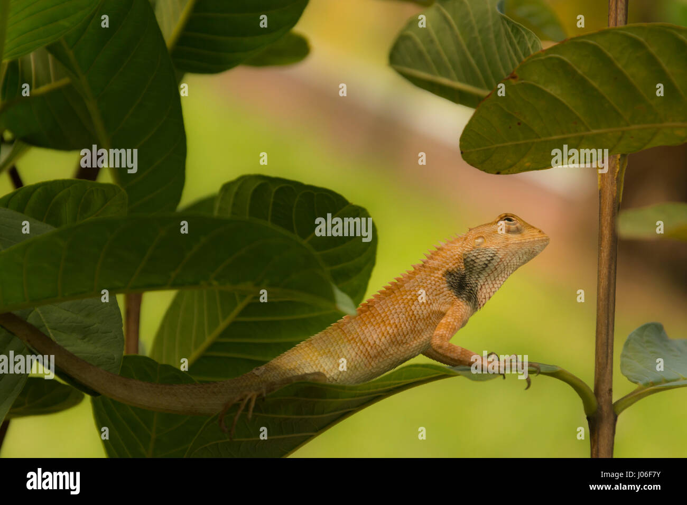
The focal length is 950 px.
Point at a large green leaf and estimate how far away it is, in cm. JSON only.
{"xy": [309, 411], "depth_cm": 26.0}
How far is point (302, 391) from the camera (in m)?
0.257
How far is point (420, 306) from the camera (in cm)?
33.7
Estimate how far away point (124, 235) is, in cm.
21.1
